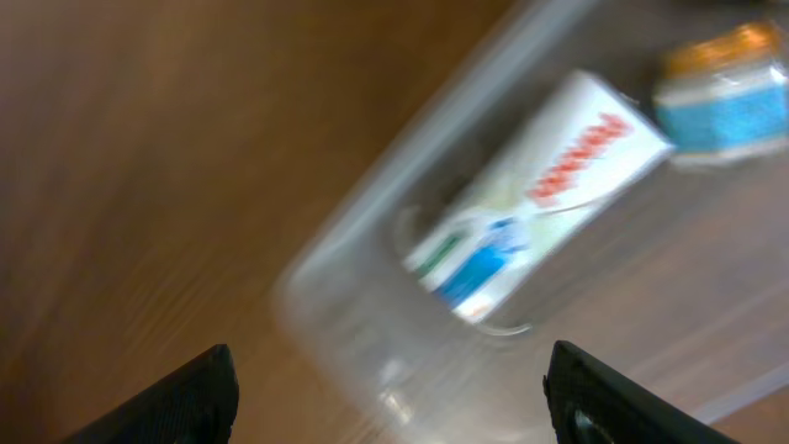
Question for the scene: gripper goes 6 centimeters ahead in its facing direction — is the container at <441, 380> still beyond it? Yep
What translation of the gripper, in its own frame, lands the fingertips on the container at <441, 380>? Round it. 3 centimeters right, 13 centimeters down, 12 centimeters forward.
